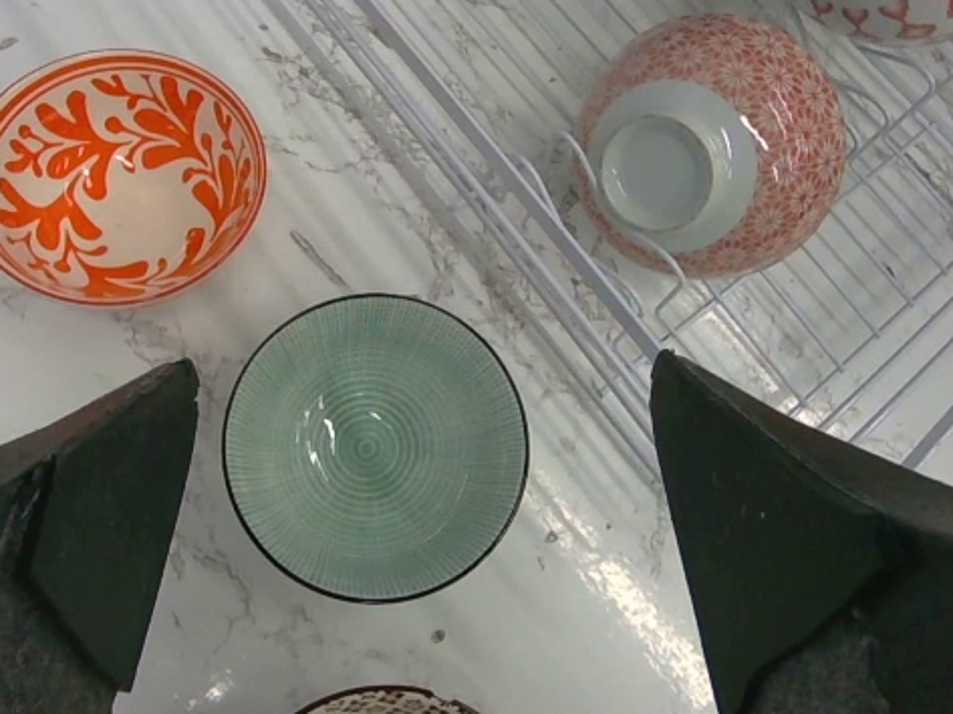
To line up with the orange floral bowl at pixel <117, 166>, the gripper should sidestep left.
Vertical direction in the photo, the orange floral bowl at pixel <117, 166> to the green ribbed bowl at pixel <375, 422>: down.
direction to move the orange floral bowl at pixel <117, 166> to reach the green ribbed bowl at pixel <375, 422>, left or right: right
